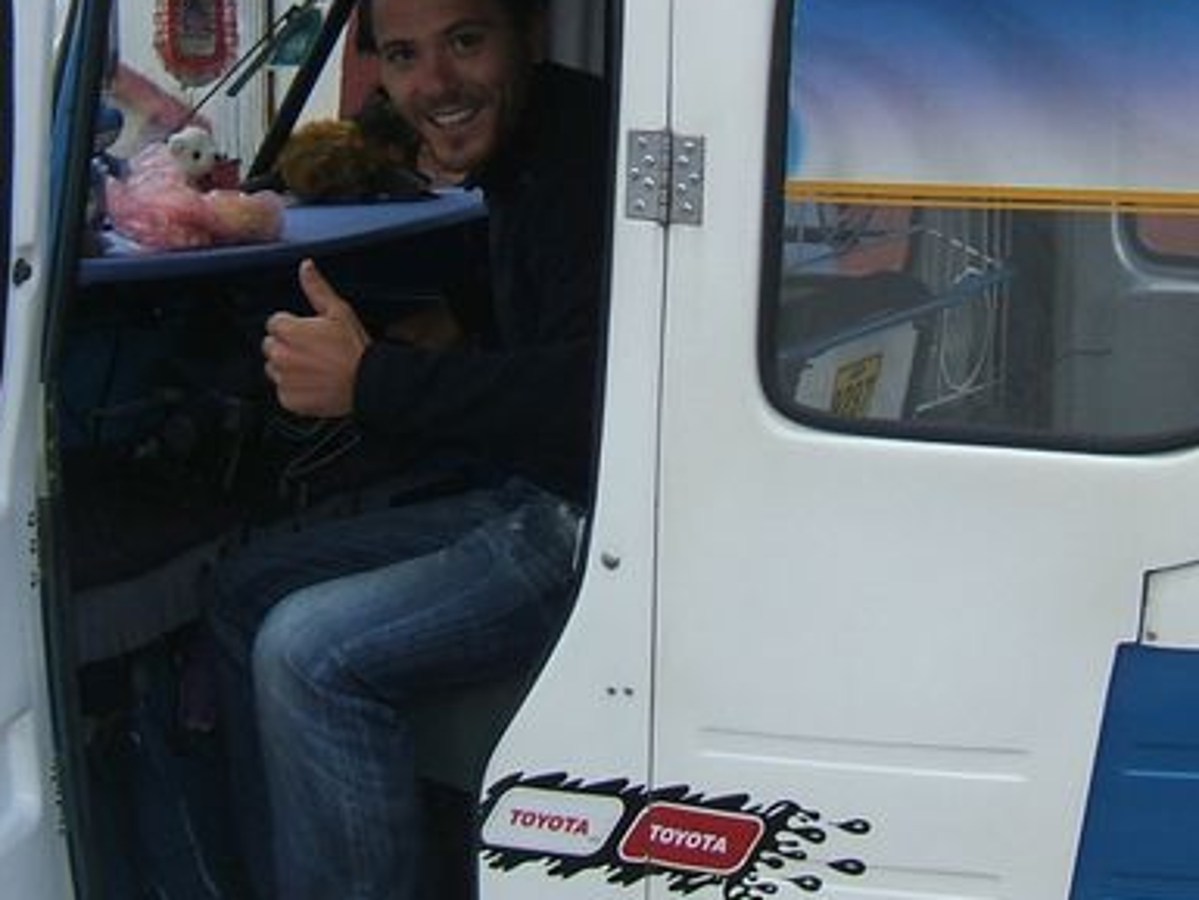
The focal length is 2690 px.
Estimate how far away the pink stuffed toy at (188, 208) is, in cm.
387.3
